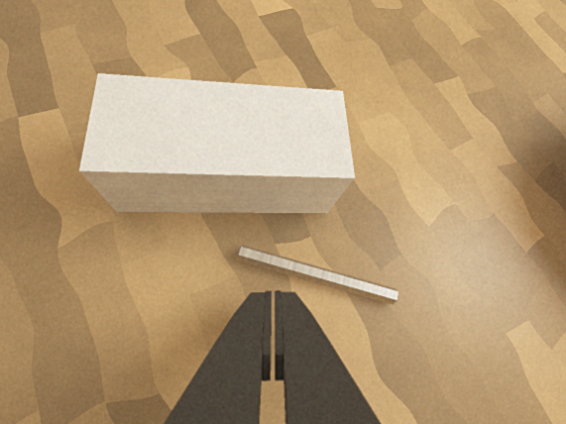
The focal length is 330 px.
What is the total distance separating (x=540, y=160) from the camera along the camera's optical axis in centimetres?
18.9

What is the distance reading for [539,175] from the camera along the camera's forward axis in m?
0.185

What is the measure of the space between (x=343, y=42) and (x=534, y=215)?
0.479 feet

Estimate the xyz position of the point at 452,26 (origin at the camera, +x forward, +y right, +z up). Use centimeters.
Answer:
(21.9, 11.4, 12.6)

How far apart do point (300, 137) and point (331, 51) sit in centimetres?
10.0

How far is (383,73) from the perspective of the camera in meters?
0.194

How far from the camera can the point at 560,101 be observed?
20.9cm

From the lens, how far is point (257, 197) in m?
0.135

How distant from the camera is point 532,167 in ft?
0.610

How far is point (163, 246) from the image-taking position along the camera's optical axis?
5.51 inches

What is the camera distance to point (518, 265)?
0.162 metres

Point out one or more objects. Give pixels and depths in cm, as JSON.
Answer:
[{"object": "block", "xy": [216, 147], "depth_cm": 11.8}]

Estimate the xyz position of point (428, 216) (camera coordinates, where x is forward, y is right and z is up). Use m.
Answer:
(0.164, 0.073, -0.002)

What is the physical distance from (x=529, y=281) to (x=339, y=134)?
0.123 meters

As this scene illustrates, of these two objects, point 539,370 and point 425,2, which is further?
point 425,2

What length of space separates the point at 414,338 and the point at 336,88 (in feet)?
0.441
